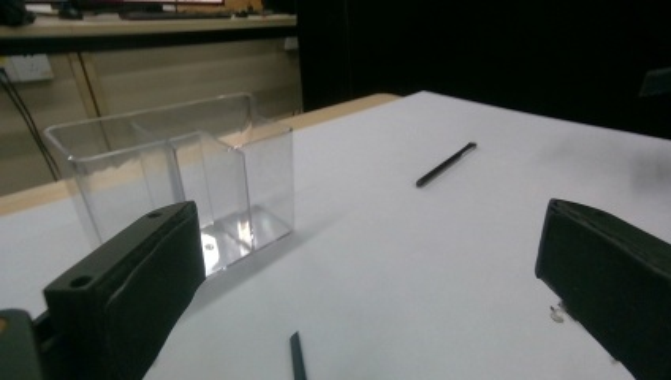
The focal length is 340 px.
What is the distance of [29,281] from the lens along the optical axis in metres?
0.225

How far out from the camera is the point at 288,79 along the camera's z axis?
1.876m

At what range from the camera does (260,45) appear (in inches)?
65.47

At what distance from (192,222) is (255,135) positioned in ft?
0.601

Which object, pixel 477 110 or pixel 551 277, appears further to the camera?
pixel 477 110

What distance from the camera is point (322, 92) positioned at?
1.521 m

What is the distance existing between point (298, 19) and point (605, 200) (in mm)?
1242

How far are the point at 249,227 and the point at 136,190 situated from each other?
8.2cm

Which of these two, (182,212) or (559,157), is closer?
(182,212)

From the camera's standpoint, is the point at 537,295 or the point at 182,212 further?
the point at 537,295

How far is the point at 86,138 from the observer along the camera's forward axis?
19.6cm

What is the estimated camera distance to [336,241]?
0.268 meters

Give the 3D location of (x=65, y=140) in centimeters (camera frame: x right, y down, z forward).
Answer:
(-15.0, -2.7, 18.9)

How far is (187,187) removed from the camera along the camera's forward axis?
192 millimetres

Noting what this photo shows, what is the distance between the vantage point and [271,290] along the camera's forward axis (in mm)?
222

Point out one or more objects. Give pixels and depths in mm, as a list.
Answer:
- box [182, 182]: 189 mm

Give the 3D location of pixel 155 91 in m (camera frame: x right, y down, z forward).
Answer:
(-0.722, -0.397, 1.376)

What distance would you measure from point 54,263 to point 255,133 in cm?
16.7
